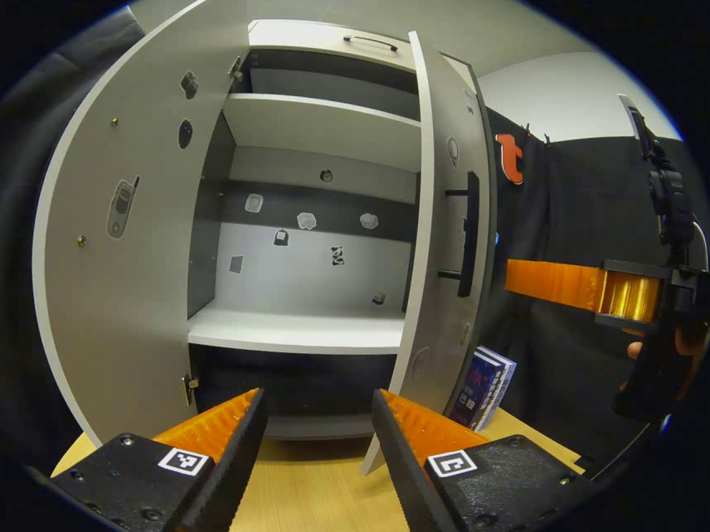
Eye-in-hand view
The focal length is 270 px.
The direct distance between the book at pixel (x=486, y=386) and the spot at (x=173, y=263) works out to 0.58 m.
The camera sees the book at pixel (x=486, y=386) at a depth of 0.43 m.
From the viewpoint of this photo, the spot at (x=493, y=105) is 0.91 m away.
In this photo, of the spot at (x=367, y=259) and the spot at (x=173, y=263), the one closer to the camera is the spot at (x=173, y=263).
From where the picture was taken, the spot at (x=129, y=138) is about 0.12 m away.
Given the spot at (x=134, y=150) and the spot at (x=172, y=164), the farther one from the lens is the spot at (x=172, y=164).
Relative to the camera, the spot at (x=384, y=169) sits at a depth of 0.67 m.
